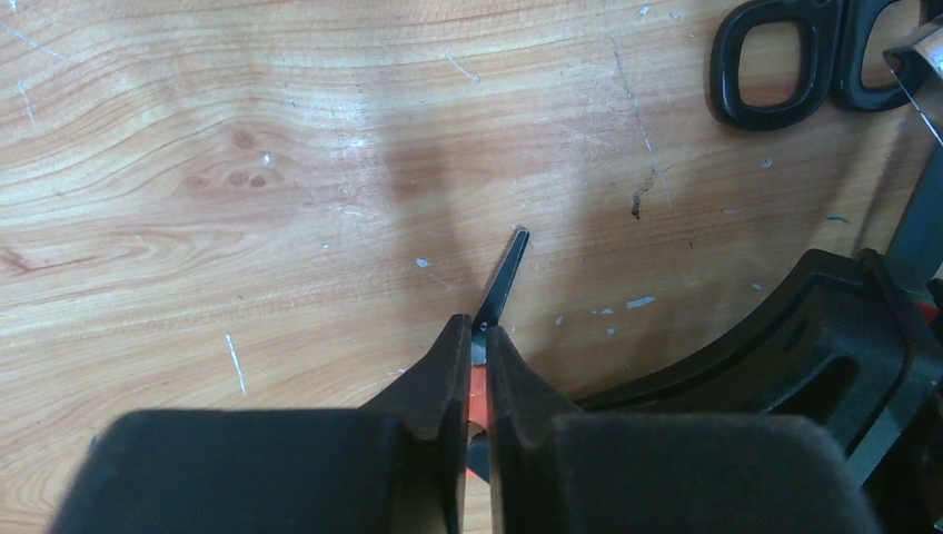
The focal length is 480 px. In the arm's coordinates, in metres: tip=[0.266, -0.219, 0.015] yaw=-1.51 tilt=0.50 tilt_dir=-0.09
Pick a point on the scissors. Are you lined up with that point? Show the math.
Scissors: at (830, 43)
Where the gripper would land: (476, 324)
Gap right in the picture ≈ 0.088 m
Gap up in the picture ≈ 0.083 m
Picture right, in the arm's axes = (cos(yaw), sin(yaw)) = (cos(-1.51), sin(-1.51)) = (0.061, -0.998)
Picture up, in the arm's axes = (-sin(yaw), cos(yaw)) = (0.998, 0.061)
Move = gap right · picture right + gap up · picture up = 0.088 · (0.061, -0.998) + 0.083 · (0.998, 0.061) = (0.088, -0.083) m
Goal = tip + move = (0.266, -0.219) + (0.088, -0.083) = (0.354, -0.302) m
Distance to move = √(0.088² + (-0.083)²) = 0.121 m
Lined up (within 0.02 m)? 0.121 ≥ 0.02, so no
